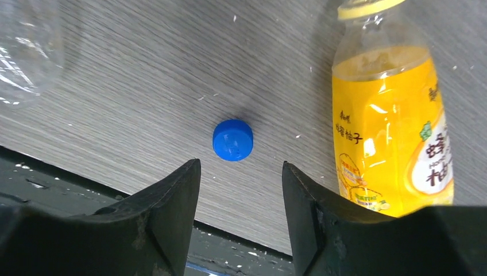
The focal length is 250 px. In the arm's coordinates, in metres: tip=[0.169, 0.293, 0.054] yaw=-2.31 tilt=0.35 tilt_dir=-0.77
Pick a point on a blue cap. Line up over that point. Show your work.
Blue cap: pixel (232, 133)
Where the gripper would land: (240, 141)
Error right in the picture ≈ -0.006 m
Error up in the picture ≈ 0.005 m
Picture right, in the arm's axes = (cos(yaw), sin(yaw)) = (cos(-2.31), sin(-2.31)) = (-0.674, -0.739)
Picture up, in the arm's axes = (-sin(yaw), cos(yaw)) = (0.739, -0.674)
Move = error right × picture right + error up × picture up = -0.006 × (-0.674, -0.739) + 0.005 × (0.739, -0.674) = (0.008, 0.001) m
Target = tip + move = (0.169, 0.293) + (0.008, 0.001) = (0.177, 0.294) m
Length of the move = √(0.008² + 0.001²) = 0.008 m
Lined up already (within 0.02 m)? 0.008 < 0.02, so yes
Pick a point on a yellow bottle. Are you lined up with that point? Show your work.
Yellow bottle: pixel (393, 152)
Where the gripper would land: (240, 141)
Error right in the picture ≈ 0.084 m
Error up in the picture ≈ 0.015 m, after correcting for the viewing angle (in raw pixels, the point is below the landing spot)
Picture right, in the arm's axes = (cos(yaw), sin(yaw)) = (cos(-2.31), sin(-2.31)) = (-0.674, -0.739)
Picture up, in the arm's axes = (-sin(yaw), cos(yaw)) = (0.739, -0.674)
Move = error right × picture right + error up × picture up = 0.084 × (-0.674, -0.739) + 0.015 × (0.739, -0.674) = (-0.046, -0.072) m
Target = tip + move = (0.169, 0.293) + (-0.046, -0.072) = (0.123, 0.221) m
Length of the move = √((-0.046)² + (-0.072)²) = 0.085 m
Lined up (within 0.02 m)? 0.085 ≥ 0.02, so no
